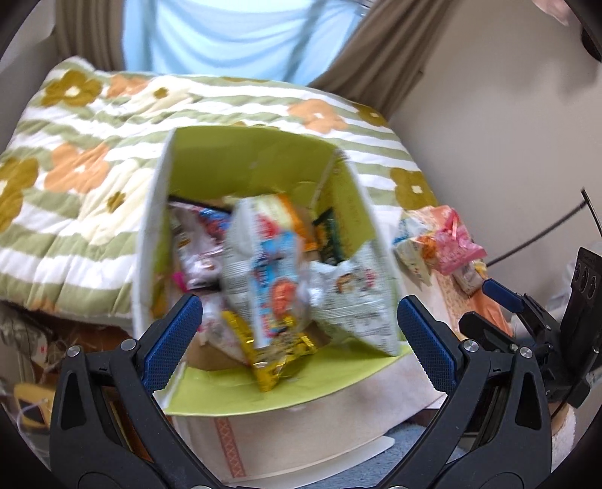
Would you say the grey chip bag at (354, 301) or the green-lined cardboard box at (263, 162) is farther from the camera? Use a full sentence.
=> Looking at the grey chip bag at (354, 301) and the green-lined cardboard box at (263, 162), the one further back is the green-lined cardboard box.
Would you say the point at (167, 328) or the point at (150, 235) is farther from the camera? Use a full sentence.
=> Looking at the point at (167, 328) and the point at (150, 235), the one further back is the point at (150, 235).
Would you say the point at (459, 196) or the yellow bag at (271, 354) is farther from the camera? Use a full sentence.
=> Looking at the point at (459, 196) and the yellow bag at (271, 354), the one further back is the point at (459, 196).
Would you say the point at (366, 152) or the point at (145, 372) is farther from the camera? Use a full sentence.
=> Looking at the point at (366, 152) and the point at (145, 372), the one further back is the point at (366, 152).
